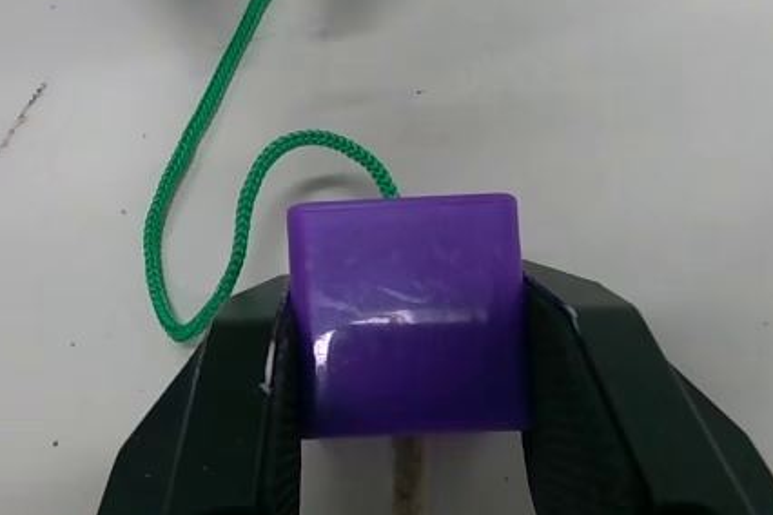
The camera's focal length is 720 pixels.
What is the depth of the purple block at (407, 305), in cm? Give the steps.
Actual size ≈ 2.7 cm
Endpoints: (403, 200), (413, 434)
Size in pixels = sqrt((413 - 403)^2 + (434 - 200)^2) = 234 px
Depth = focal length * actual size / size in pixels = 720 * 2.7 / 234 = 8.3 cm
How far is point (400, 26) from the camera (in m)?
0.128
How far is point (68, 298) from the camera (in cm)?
11.3
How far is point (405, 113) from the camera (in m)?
0.122
